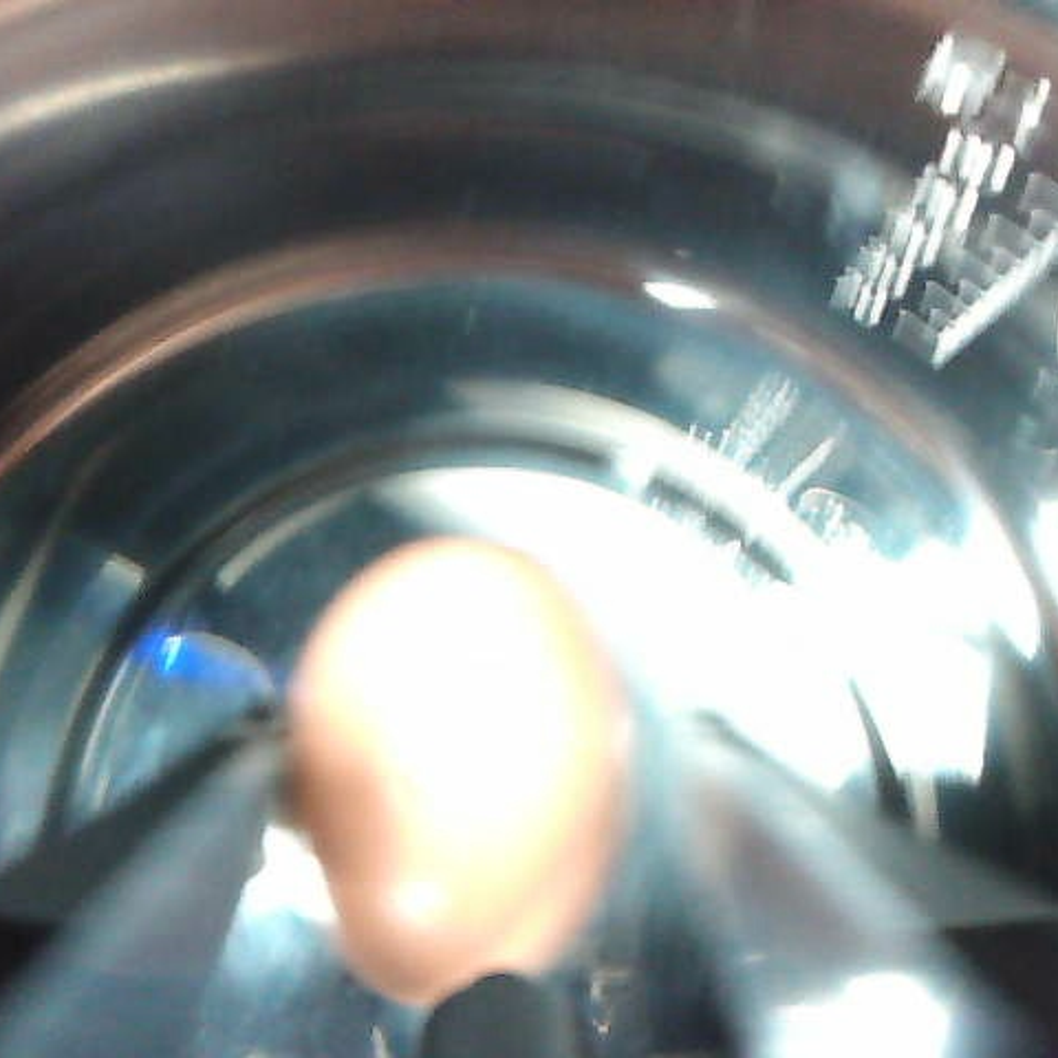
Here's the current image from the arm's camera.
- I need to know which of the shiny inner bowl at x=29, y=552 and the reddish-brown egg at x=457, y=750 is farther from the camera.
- the shiny inner bowl
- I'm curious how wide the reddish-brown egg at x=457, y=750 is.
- 0.046 m
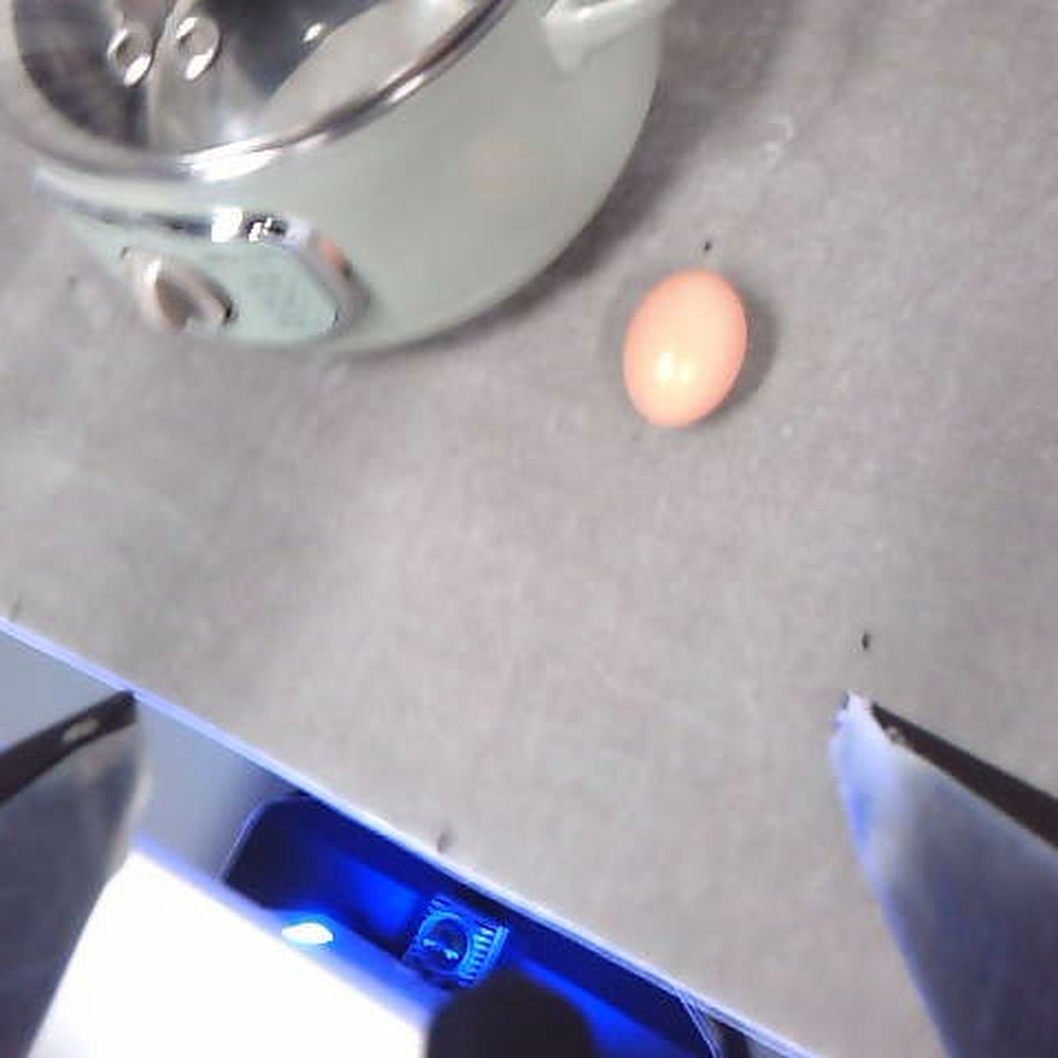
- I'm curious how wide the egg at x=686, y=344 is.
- 0.044 m
